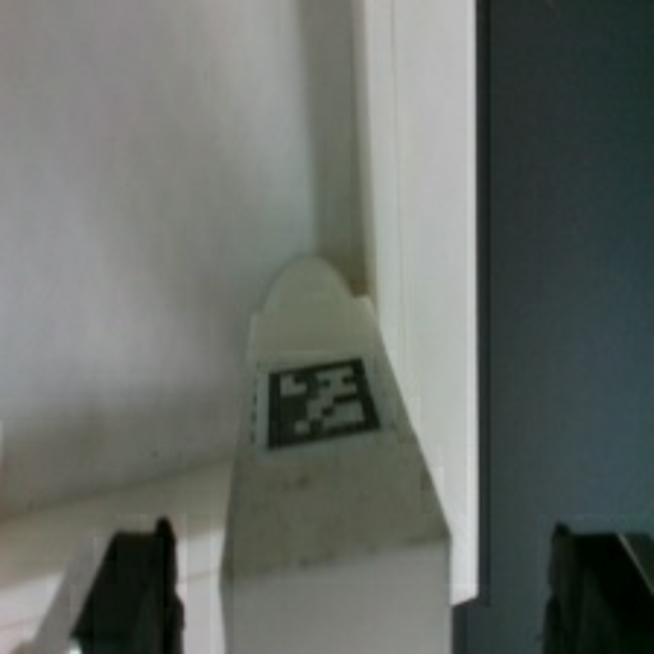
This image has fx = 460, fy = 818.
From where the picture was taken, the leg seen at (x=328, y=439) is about 8.1 centimeters away.
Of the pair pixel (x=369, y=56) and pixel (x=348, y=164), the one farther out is pixel (x=348, y=164).
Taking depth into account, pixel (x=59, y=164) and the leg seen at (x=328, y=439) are 10.4 centimeters apart.
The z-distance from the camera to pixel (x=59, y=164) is 13.7 centimeters.
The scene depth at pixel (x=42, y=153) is 13.6 centimeters.
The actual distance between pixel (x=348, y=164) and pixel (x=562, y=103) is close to 7.1 centimeters.
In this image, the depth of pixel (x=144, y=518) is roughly 14.4 centimeters.
